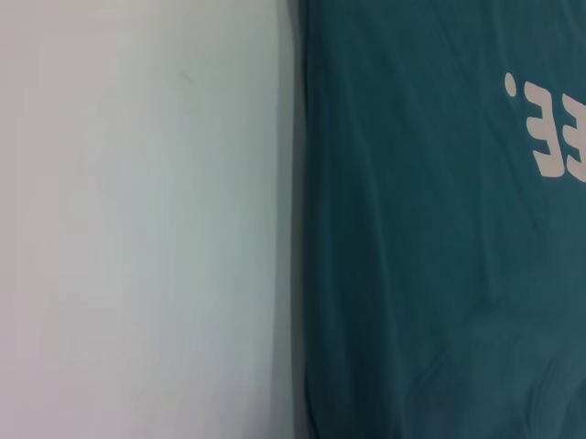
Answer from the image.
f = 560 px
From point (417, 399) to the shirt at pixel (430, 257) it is 6.0 cm.
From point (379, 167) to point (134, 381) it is 12.5 cm.
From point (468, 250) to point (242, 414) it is 13.6 cm.
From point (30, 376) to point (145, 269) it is 4.2 cm.
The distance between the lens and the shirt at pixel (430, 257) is 24.4 cm.
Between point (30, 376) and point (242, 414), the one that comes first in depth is point (30, 376).
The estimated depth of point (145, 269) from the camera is 17.1 cm.
